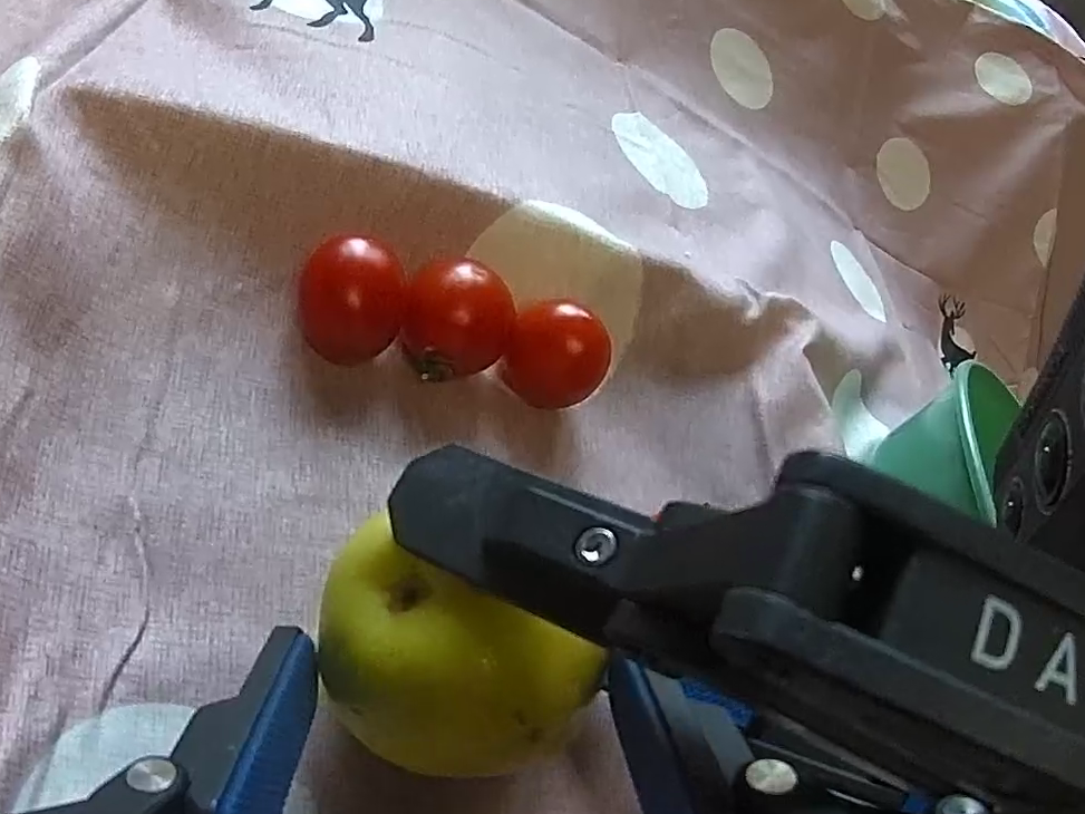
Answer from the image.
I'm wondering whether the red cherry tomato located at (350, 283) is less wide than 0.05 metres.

Yes

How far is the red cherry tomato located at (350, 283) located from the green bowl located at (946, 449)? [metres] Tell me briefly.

0.215 metres

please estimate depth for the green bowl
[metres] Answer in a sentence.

I'd estimate 0.211 metres.

